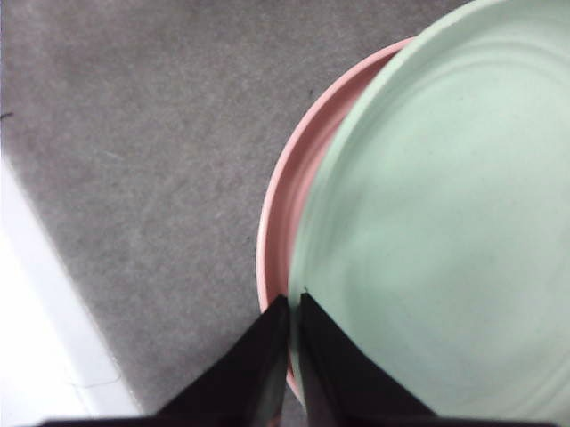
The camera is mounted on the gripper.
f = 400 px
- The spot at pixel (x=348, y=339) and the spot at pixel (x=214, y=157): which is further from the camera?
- The spot at pixel (x=214, y=157)
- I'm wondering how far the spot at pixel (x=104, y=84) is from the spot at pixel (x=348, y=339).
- 0.164 metres
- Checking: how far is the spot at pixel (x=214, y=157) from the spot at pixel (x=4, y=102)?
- 0.095 metres
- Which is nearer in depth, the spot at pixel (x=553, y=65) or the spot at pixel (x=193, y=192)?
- The spot at pixel (x=553, y=65)
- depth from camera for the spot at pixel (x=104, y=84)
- 0.187 metres
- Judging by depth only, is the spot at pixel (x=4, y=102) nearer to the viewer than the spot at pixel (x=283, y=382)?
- No
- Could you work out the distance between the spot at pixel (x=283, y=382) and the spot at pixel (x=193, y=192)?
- 0.110 metres
